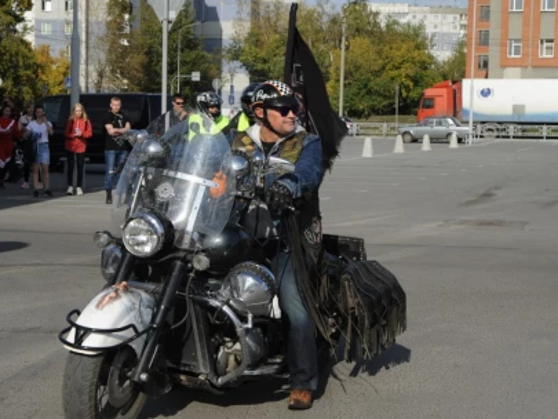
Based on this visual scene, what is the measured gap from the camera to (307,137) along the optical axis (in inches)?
214

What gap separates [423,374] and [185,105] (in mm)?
10853

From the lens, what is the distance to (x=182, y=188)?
190 inches

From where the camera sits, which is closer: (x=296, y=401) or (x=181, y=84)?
(x=296, y=401)

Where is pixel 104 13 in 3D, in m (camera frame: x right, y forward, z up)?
(-12.82, 73.38, 14.39)

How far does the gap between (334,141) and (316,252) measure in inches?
31.6

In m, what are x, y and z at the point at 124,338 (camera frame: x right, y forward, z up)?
(-0.71, 4.61, -0.59)

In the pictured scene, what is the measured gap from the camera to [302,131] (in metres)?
5.51

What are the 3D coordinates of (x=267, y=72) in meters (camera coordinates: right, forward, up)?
(-0.84, 76.04, 10.39)

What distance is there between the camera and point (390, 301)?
5.87 metres

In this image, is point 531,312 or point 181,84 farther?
point 181,84

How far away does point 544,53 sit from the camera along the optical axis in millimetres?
78709

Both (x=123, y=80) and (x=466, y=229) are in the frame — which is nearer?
(x=466, y=229)

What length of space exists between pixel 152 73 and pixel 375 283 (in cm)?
7091

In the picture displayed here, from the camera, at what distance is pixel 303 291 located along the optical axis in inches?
207

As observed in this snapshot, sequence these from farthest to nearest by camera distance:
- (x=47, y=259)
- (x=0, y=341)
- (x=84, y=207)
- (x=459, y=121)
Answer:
(x=459, y=121) → (x=84, y=207) → (x=47, y=259) → (x=0, y=341)

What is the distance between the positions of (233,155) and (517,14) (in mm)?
77134

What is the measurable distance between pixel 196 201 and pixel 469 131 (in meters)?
51.2

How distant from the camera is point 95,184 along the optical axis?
22209mm

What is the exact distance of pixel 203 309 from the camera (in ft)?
16.2

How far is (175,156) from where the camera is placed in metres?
4.91

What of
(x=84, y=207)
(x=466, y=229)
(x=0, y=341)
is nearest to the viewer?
(x=0, y=341)

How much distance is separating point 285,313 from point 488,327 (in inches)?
112
